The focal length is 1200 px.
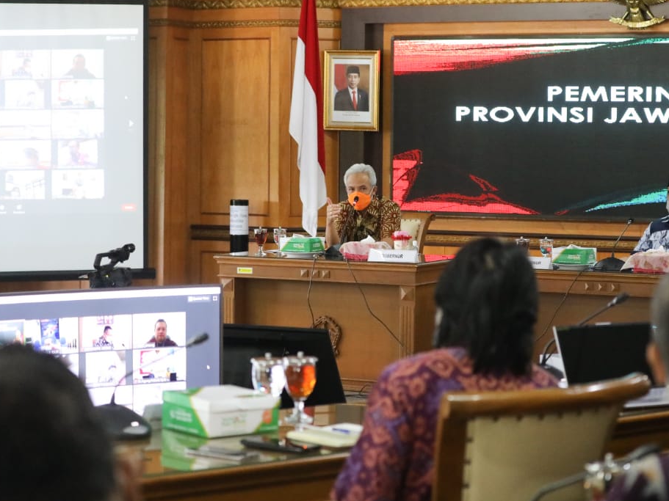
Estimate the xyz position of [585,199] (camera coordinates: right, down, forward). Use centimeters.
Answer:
(169, -35, 803)

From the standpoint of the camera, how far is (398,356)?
6.58m

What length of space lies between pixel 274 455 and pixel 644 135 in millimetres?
5919

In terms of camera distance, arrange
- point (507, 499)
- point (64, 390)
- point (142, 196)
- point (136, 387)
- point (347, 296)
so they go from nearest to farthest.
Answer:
point (64, 390) < point (507, 499) < point (136, 387) < point (347, 296) < point (142, 196)

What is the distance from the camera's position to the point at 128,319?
292cm

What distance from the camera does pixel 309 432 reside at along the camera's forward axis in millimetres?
2700

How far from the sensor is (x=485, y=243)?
2.27m

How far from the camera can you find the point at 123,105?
773 cm

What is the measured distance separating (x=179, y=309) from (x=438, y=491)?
3.68 ft

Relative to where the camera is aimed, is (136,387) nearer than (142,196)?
Yes

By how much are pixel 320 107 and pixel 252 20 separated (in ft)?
2.92

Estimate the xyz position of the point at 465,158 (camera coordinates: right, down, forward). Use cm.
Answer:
(91, -64, 832)

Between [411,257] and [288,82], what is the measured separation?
269 centimetres

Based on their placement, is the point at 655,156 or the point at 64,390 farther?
the point at 655,156

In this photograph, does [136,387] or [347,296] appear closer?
[136,387]

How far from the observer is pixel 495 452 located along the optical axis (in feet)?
6.78

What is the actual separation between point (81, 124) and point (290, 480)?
558 cm

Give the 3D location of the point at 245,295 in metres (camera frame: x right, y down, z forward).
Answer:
(-0.51, 0.26, 6.91)

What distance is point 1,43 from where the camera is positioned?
24.9 feet

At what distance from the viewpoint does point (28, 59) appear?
25.1 feet

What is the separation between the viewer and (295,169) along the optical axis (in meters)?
8.68

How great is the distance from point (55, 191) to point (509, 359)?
5.96 m

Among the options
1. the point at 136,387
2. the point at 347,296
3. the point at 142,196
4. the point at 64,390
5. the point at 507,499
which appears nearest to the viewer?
the point at 64,390
